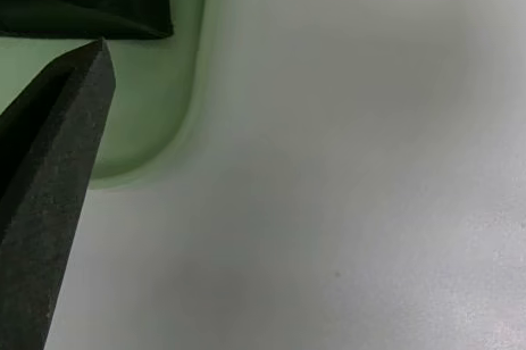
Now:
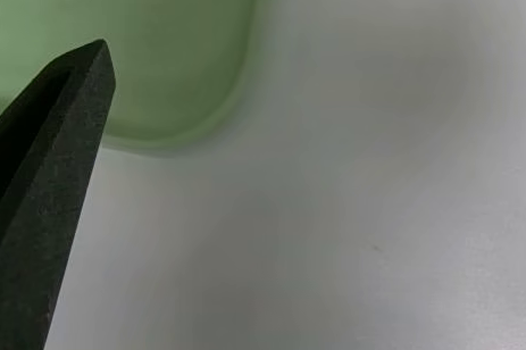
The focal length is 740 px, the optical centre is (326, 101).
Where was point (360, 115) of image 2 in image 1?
[327, 131]
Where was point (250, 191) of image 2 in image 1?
[223, 216]
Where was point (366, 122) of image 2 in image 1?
[333, 137]
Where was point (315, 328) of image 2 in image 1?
[299, 348]
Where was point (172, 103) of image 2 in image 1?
[137, 135]
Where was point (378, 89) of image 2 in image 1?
[343, 103]
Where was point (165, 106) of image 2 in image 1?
[130, 138]
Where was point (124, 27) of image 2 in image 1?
hidden
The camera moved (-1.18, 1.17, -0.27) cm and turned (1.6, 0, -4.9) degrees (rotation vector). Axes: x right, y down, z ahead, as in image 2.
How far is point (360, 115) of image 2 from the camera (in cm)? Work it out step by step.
Same point in image 1: (327, 131)
Lens distortion: small
Corrected for the turn = (327, 131) rotated by (-1.6, 0, 4.9) degrees = (324, 152)
Shift in y = 152 - 115 = 37 px
Pixels from centre = 152 - 101 = 51 px
Depth = (focal length * move down - pixels from centre * move ahead) / shift = (740 * 1.17 - 51 * (-0.27)) / 37 = (865.8 - (-13.77)) / 37 = 879.57 / 37 = 23.8 cm
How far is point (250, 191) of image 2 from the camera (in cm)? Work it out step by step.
Same point in image 1: (223, 216)
Lens distortion: small
Corrected for the turn = (223, 216) rotated by (-1.6, 0, 4.9) degrees = (212, 228)
Shift in x = 212 - 250 = -38 px
Pixels from centre = 212 - 326 = -114 px
Depth = (focal length * move right - pixels from centre * move ahead) / shift = (740 * (-1.18) - (-114) * (-0.27)) / (-38) = (-873.2 - 30.78) / (-38) = -903.98 / (-38) = 23.8 cm
